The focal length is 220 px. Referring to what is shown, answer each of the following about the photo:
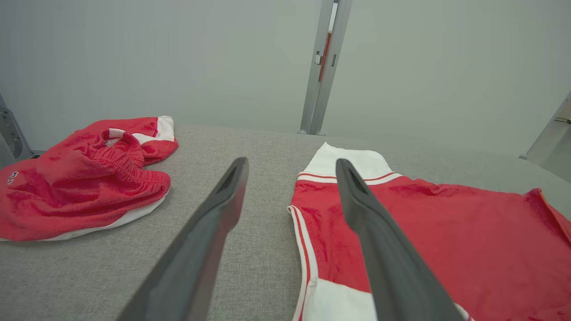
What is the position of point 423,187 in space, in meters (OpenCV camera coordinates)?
(0.195, 0.048, 0.306)

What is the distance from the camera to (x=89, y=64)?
0.619 meters

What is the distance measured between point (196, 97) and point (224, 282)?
63.3 centimetres

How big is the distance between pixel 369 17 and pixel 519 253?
63.0cm

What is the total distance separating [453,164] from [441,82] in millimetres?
439

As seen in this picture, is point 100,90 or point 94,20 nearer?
point 94,20

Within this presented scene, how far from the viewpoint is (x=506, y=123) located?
819 mm

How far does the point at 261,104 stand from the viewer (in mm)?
723

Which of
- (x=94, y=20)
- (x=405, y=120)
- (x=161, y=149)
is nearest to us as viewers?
(x=161, y=149)

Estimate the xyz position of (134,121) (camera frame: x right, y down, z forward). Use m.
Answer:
(-0.276, -0.058, 0.388)

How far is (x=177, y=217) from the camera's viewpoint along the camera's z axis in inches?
9.11

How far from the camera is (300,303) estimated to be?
167 mm

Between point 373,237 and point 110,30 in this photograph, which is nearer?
point 373,237

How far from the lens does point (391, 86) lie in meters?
0.720

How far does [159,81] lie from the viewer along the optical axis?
2.171 ft

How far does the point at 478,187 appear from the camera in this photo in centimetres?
35.9

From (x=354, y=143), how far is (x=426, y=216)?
0.669 feet
